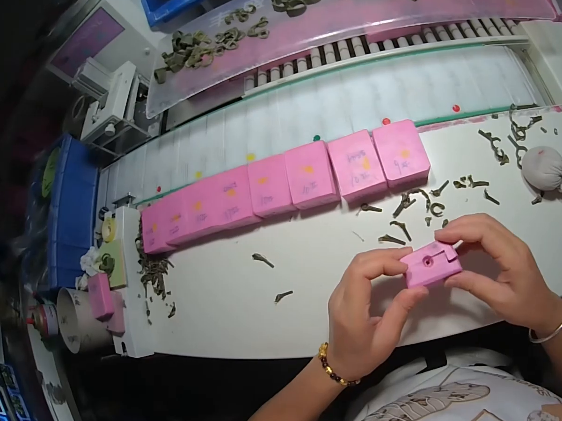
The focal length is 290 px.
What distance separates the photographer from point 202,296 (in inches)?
15.95

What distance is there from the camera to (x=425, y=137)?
1.049 feet

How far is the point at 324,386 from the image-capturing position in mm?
255

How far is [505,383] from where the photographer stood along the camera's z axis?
0.613 ft

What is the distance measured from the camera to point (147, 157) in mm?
504

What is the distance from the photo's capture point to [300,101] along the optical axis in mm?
392

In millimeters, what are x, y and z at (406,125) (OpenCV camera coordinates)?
(143, -101, 301)

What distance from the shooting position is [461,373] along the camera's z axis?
254 mm

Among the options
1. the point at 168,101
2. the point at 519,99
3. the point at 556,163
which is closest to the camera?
the point at 556,163

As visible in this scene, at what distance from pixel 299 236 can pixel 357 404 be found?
28.2 centimetres

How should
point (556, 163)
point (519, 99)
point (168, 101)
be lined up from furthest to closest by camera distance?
1. point (168, 101)
2. point (519, 99)
3. point (556, 163)

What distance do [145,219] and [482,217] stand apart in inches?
18.40

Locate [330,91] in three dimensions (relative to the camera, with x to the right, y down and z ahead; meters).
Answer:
(0.064, -0.169, 0.377)

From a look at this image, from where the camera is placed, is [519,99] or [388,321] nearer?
[388,321]

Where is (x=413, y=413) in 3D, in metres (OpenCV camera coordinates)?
(0.107, 0.191, 0.195)

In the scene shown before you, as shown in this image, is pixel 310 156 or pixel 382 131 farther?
pixel 310 156

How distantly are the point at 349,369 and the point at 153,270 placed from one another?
355mm

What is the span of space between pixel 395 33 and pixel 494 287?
1.273 ft

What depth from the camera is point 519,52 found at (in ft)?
0.960

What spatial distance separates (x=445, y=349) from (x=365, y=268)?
0.258 meters

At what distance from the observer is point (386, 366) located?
1.207ft

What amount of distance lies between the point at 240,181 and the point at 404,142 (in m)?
0.212

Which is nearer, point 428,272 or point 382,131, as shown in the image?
point 428,272
